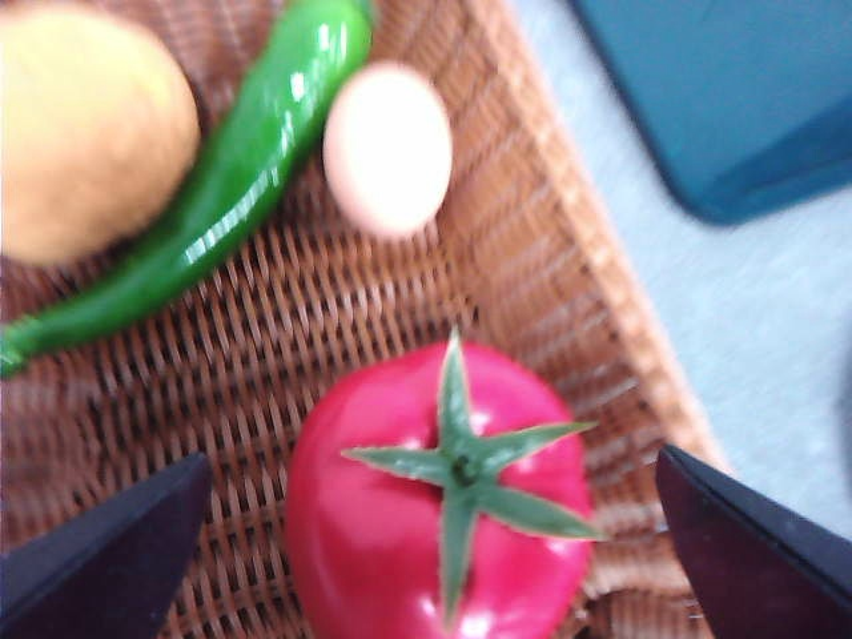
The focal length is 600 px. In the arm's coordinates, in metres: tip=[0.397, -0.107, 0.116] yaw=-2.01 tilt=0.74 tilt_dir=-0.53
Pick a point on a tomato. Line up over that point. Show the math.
Tomato: pixel (439, 511)
Where the gripper would land: (437, 470)
Gap right in the picture ~ 0.000 m
Gap up in the picture ~ -0.008 m
Picture right, in the arm's axes = (cos(yaw), sin(yaw)) = (cos(-2.01), sin(-2.01)) = (-0.425, -0.905)
Picture up, in the arm's axes = (-sin(yaw), cos(yaw)) = (0.905, -0.425)
Move = gap right * picture right + gap up * picture up = 0.000 * (-0.425, -0.905) + (-0.008) * (0.905, -0.425) = (-0.007, 0.003) m
New position = tip + move = (0.397, -0.107) + (-0.007, 0.003) = (0.390, -0.104) m
Length of the move = sqrt((-0.007)**2 + 0.003**2) = 0.008 m
Lined up before the move (within 0.02 m)? 0.008 < 0.02, so yes
